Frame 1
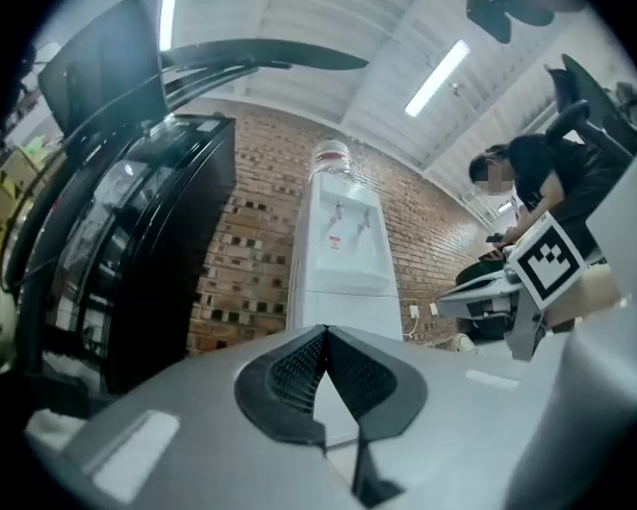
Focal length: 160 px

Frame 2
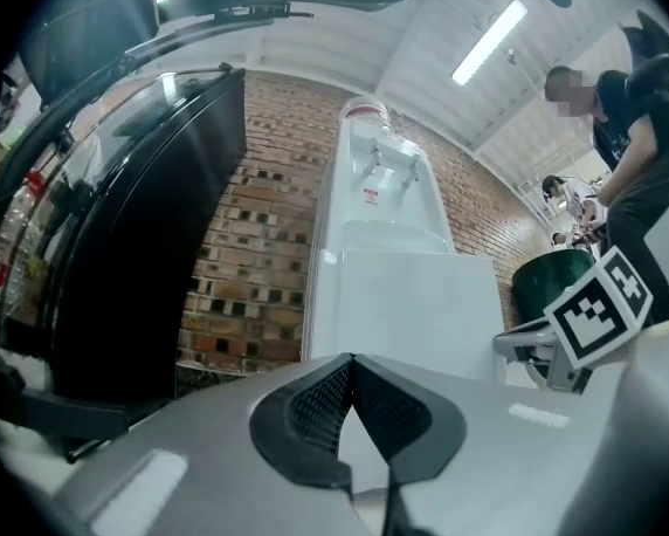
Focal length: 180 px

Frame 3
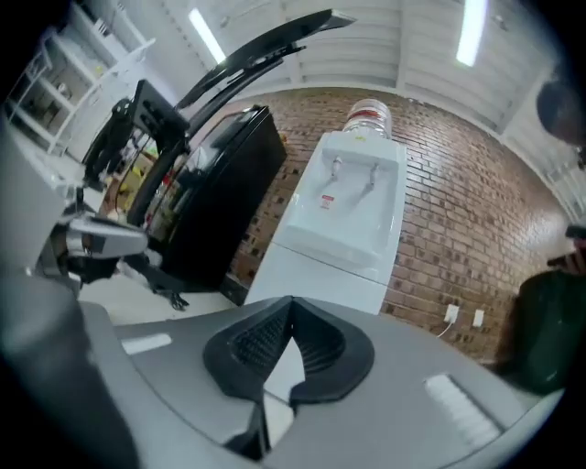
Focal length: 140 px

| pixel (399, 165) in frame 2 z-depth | 43.5 cm |
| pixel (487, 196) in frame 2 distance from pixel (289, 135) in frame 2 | 195.6 cm |
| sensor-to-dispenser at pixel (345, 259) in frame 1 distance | 45.9 cm |
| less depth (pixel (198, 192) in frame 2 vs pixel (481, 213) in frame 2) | pixel (198, 192) in frame 2 |
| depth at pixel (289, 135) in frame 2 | 85.4 cm |
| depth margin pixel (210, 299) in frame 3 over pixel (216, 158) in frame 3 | 11.1 cm |
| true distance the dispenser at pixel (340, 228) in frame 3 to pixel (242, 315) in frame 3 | 31.6 cm |
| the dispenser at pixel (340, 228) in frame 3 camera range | 34.5 cm |
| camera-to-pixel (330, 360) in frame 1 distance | 9.8 cm |
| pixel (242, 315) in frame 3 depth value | 7.3 cm |
